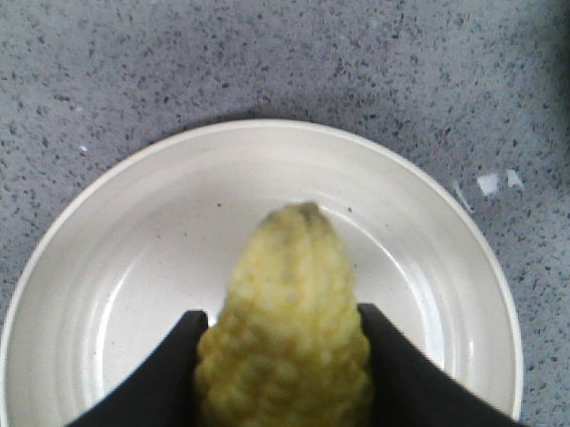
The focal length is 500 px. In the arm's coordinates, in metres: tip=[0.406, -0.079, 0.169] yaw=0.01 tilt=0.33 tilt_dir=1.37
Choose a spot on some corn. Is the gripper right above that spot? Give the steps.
Corn: at (284, 386)
Where the gripper would land: (280, 339)
Offset right in the image ≈ -0.003 m
Offset up in the image ≈ 0.001 m
Image right, in the arm's axes = (cos(yaw), sin(yaw)) = (cos(0.01), sin(0.01)) = (1.000, 0.010)
Image up, in the arm's axes = (-sin(yaw), cos(yaw)) = (-0.010, 1.000)
Move = offset right × image right + offset up × image up = -0.003 × (1.000, 0.010) + 0.001 × (-0.010, 1.000) = (-0.003, 0.001) m
Target = tip + move = (0.406, -0.079) + (-0.003, 0.001) = (0.403, -0.078) m
Length of the move = √((-0.003)² + 0.001²) = 0.003 m
Lined up (within 0.02 m)? 0.003 < 0.02, so yes
